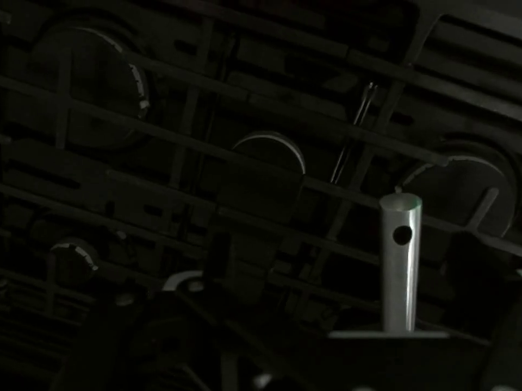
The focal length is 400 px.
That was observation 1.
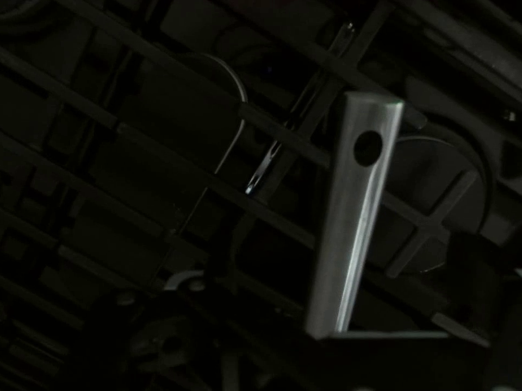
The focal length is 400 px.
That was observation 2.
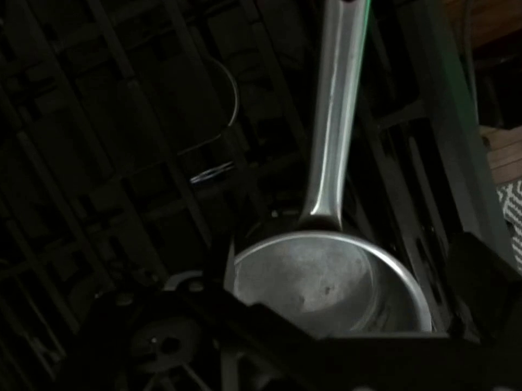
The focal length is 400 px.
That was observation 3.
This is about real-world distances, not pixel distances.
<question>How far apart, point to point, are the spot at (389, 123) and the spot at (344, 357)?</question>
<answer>about 25.5 cm</answer>
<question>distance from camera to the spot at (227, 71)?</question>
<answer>about 33.1 cm</answer>
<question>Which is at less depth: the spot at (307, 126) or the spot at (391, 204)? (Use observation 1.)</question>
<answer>the spot at (391, 204)</answer>
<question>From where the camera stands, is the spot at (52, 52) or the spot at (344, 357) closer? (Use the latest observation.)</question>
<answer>the spot at (344, 357)</answer>
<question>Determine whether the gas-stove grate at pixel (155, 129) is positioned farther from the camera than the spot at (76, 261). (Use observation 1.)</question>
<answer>no</answer>
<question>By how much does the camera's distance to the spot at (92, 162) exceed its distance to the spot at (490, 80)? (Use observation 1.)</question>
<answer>about 11.1 cm</answer>
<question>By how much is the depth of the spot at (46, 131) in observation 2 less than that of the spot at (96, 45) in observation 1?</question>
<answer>8.0 cm</answer>
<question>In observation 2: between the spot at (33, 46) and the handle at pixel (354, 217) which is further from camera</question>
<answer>the spot at (33, 46)</answer>
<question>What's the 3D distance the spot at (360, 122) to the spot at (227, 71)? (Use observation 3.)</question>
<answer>about 11.8 cm</answer>
